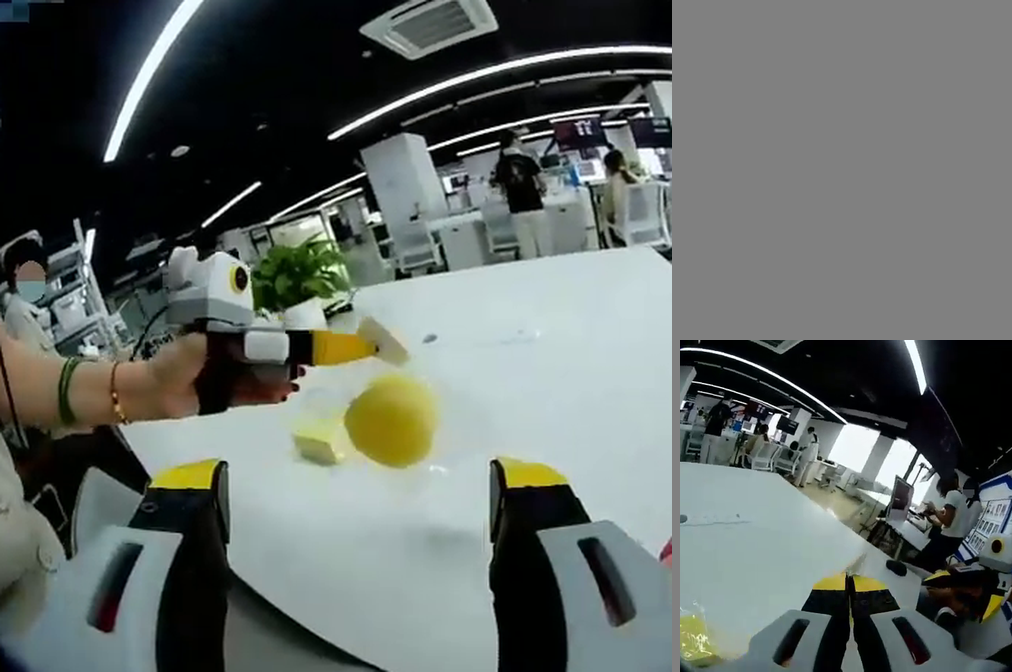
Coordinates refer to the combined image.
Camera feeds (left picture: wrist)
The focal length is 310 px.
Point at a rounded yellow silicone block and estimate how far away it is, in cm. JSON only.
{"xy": [391, 419], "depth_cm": 21.6}
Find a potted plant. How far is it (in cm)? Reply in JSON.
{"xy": [297, 272], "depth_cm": 91.2}
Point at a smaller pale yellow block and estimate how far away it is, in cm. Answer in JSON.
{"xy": [319, 444], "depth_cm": 42.0}
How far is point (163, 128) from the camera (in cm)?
223.1
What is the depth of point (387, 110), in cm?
350.4
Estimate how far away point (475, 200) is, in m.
5.09
